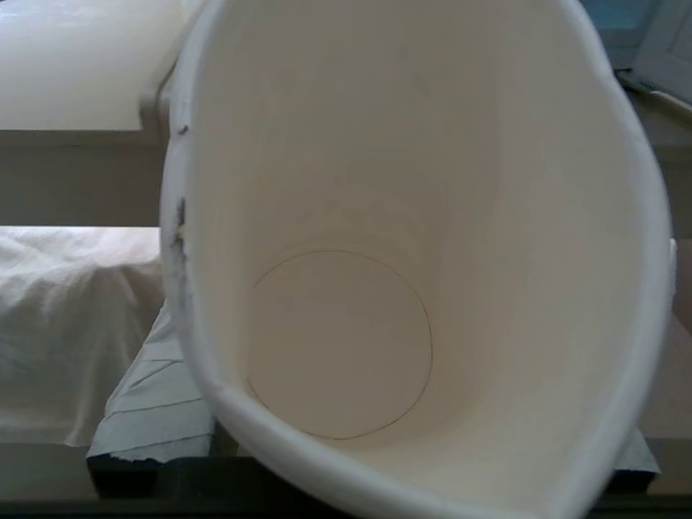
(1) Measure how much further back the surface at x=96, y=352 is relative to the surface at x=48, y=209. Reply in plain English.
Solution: I'd say 24.3 centimetres.
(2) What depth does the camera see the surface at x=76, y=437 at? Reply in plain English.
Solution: About 66.5 centimetres.
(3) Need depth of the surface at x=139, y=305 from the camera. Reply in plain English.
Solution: Around 64.1 centimetres.
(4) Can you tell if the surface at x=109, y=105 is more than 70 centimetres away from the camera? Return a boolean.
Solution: False
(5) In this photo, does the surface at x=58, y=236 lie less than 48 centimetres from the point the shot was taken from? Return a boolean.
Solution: False
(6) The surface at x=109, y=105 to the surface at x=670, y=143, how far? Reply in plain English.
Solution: About 46.2 centimetres apart.
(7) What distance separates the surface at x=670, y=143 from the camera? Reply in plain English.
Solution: Roughly 39.7 centimetres.
